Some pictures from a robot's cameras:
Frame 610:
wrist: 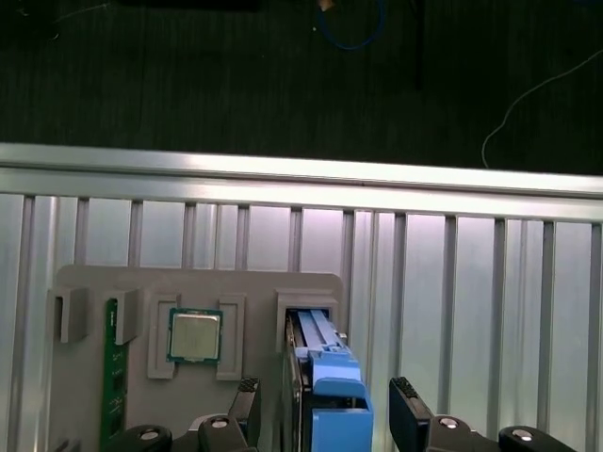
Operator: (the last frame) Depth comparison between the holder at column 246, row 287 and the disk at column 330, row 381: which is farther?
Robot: The holder is more distant.
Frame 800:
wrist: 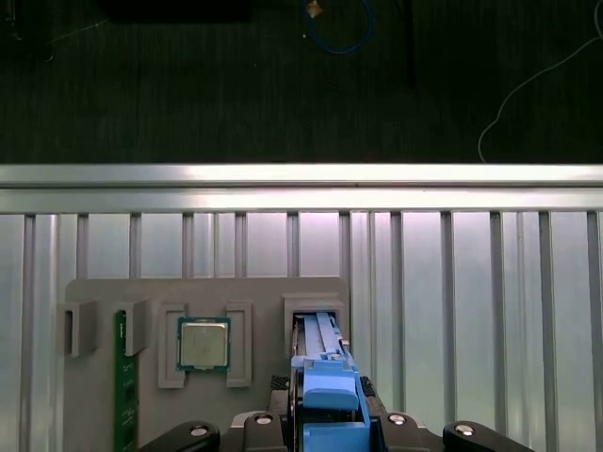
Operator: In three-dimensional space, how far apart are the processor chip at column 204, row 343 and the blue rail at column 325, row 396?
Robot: Just about 15.9 centimeters.
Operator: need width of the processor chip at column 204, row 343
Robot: Around 3.5 centimeters across.
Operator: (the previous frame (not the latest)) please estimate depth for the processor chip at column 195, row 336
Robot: Looks like 25.6 centimeters.
